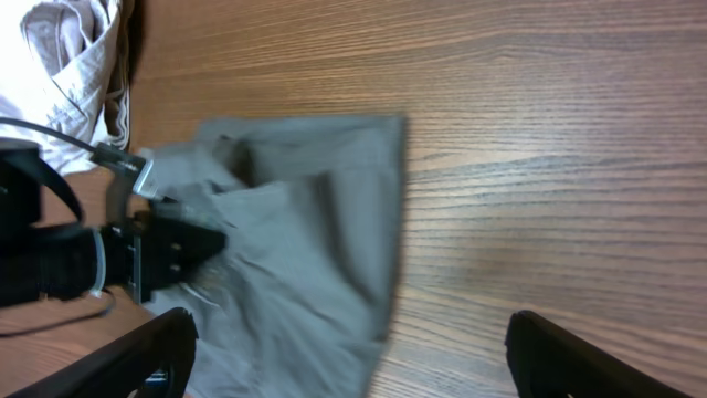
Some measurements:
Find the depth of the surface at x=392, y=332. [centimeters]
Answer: Around 32.8 cm.
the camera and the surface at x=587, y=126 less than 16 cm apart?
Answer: No.
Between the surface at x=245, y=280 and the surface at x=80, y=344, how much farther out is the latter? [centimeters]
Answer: Around 11.4 cm.
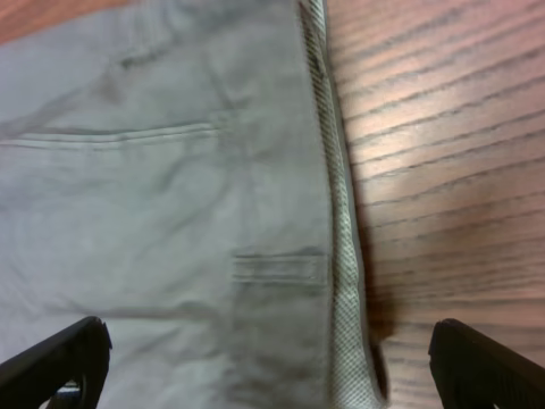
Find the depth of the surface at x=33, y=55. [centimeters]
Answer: Around 23.7 cm.
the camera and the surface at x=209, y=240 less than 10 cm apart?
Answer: No.
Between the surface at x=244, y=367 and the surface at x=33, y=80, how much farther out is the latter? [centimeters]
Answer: Around 4.0 cm.
